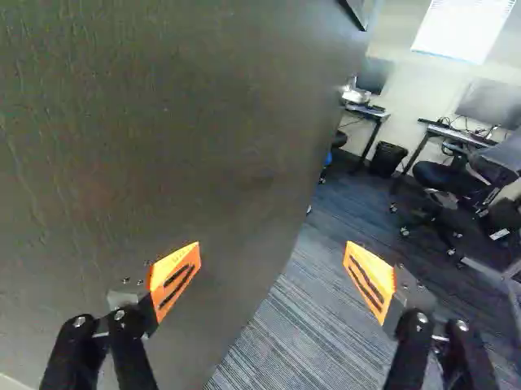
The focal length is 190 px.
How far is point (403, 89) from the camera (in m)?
2.333
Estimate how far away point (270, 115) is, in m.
0.286
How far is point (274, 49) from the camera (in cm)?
22.7
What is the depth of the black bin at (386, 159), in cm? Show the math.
Physical size ≈ 31.0 cm
Edges: (374, 155), (397, 164)
Apparent size = √((397 - 374)² + (164 - 155)²) = 25 px
Distance = focal length · physical size / apparent size = 190 · 31.0 / 25 = 235.6 cm
